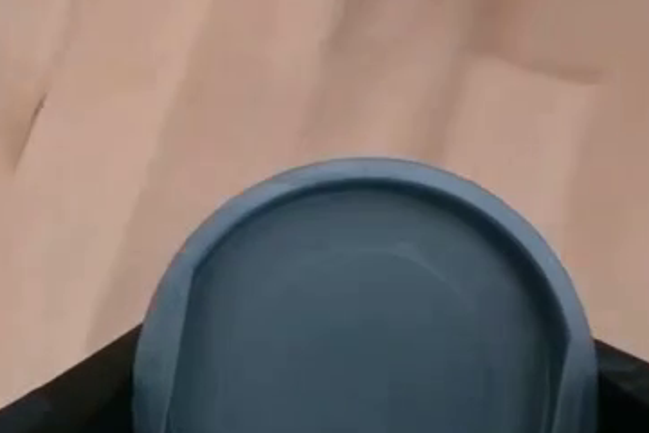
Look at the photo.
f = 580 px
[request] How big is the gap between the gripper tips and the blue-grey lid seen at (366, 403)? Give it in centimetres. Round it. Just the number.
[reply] 3
